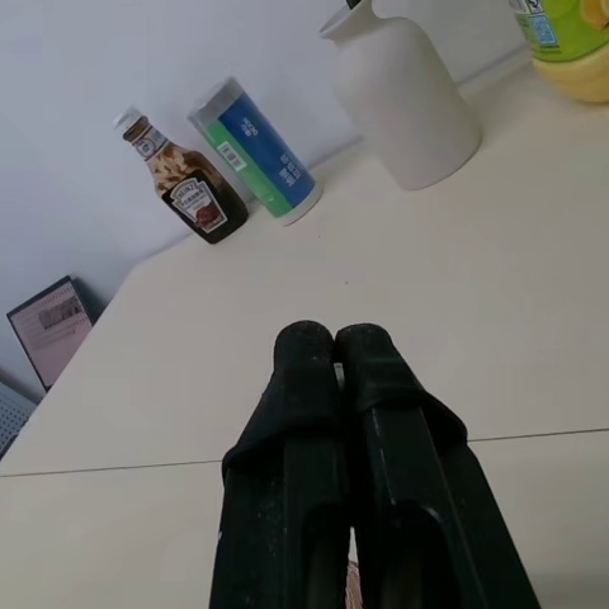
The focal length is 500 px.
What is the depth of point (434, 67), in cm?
37.7
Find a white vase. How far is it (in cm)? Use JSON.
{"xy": [400, 95], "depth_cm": 37.7}
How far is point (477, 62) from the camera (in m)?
0.492
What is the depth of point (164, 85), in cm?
62.8
